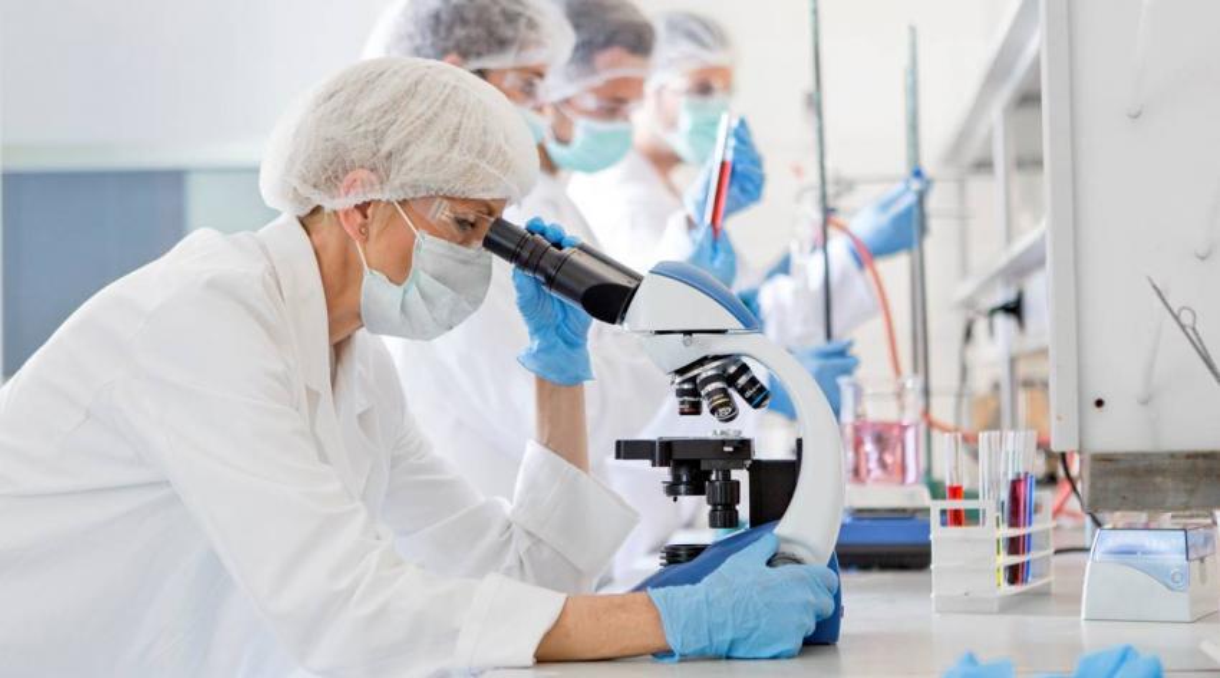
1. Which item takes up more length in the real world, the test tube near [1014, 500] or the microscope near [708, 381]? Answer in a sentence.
Between the microscope near [708, 381] and the test tube near [1014, 500], the bigger item is the microscope.
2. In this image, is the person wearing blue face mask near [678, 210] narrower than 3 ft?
Yes
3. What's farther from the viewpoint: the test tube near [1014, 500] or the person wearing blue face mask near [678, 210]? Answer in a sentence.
Between the test tube near [1014, 500] and the person wearing blue face mask near [678, 210], the greater distance from the camera belongs to the person wearing blue face mask.
